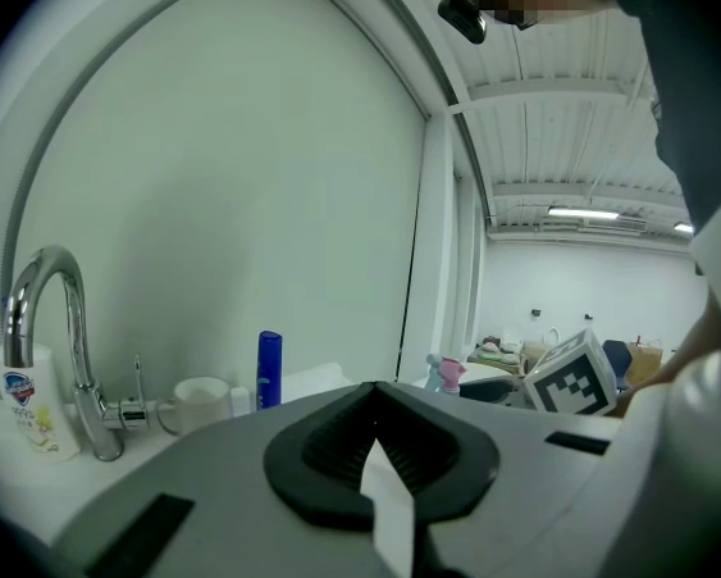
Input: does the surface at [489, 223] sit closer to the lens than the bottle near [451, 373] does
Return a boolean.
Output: False
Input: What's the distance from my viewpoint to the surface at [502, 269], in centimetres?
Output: 326.2cm, roughly.
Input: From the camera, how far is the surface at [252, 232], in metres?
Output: It's about 0.436m away.
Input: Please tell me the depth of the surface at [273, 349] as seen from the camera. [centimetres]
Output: Approximately 28.8cm.
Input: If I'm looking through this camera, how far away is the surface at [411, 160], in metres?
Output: Roughly 1.116m.
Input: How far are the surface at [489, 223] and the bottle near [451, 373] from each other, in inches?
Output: Roughly 159.5in in a straight line.
